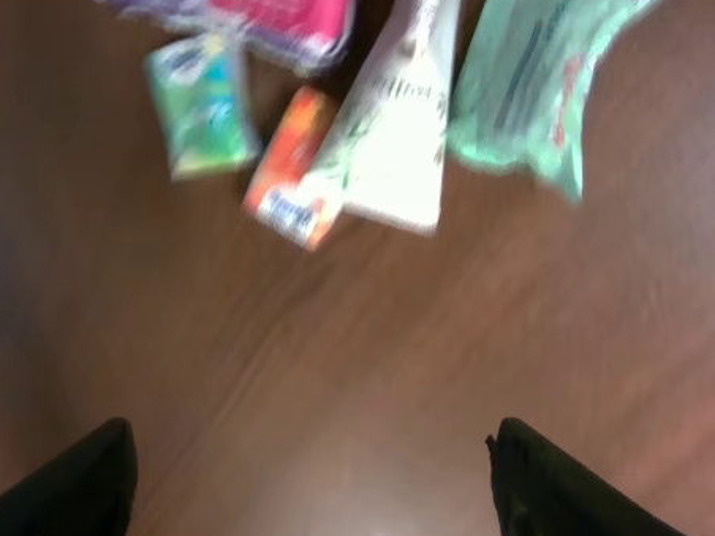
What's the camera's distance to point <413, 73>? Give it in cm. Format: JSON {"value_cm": 24.4}
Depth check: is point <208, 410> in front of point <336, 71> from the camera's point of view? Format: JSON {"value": false}
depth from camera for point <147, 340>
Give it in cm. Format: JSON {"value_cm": 38.8}
